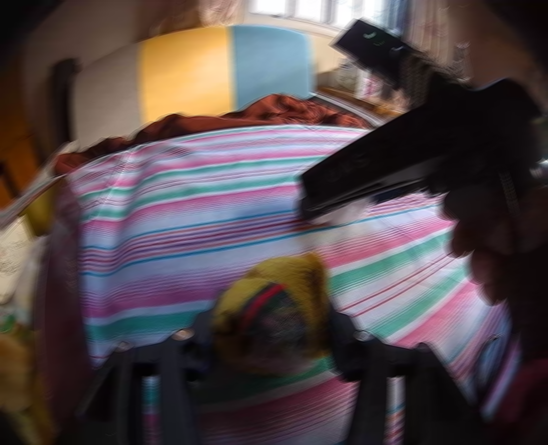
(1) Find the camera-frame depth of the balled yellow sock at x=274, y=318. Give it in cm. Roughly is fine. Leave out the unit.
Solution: 8
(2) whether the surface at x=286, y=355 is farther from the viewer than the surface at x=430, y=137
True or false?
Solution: true
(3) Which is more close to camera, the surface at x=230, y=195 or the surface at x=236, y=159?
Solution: surface at x=230, y=195
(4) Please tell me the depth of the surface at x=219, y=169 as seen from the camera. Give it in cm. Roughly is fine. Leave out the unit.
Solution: 24
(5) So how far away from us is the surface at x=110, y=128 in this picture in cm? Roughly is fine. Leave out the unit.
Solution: 59
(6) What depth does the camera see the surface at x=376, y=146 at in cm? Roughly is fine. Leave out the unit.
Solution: 7
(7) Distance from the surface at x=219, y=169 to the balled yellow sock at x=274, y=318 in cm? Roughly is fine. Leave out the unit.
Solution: 21
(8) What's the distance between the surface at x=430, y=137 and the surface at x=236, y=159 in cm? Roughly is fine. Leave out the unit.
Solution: 24
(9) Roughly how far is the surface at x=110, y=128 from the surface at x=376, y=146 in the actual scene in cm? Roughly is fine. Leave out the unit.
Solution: 98
